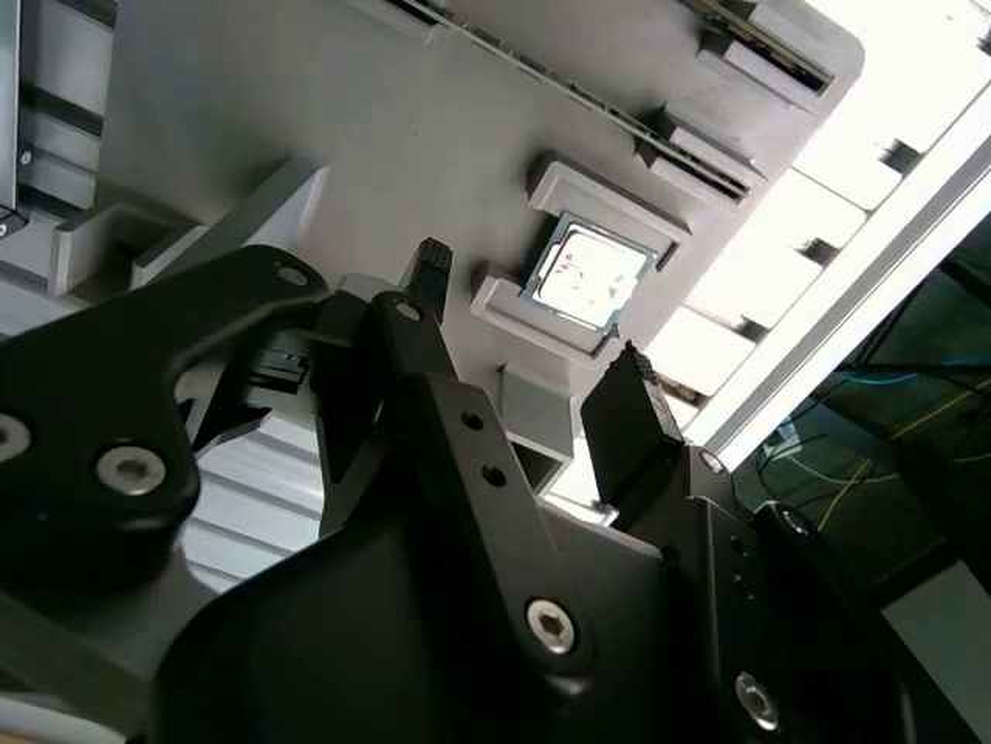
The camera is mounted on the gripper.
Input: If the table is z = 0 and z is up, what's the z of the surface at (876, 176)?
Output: It's 0.0cm up.
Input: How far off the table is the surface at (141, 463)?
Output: Its height is 17.9cm.
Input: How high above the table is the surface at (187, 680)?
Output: Its height is 19.7cm.
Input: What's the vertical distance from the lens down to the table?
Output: The camera is at 22.4cm.
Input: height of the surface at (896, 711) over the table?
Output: Its height is 18.0cm.
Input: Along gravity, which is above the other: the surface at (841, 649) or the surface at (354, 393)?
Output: The surface at (841, 649) is higher.
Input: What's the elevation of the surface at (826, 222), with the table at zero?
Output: Its height is 0.0cm.
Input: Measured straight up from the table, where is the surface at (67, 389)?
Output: It's 17.2cm up.
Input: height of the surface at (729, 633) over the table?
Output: It's 17.8cm up.
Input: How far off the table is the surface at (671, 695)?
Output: Its height is 18.5cm.
